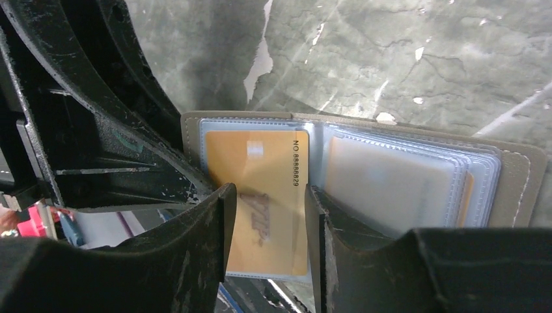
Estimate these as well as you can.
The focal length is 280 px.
Verify: TCP axis passes within 4 cm of the gold-orange credit card seen at [258, 159]. (Y/N)
Y
Robot, how far forward along the gripper's pointing direction is the gold-orange credit card seen at [258, 159] from your fingertips? Round it.
The remaining forward travel before the fingers are even with the gold-orange credit card seen at [258, 159] is 1 cm.
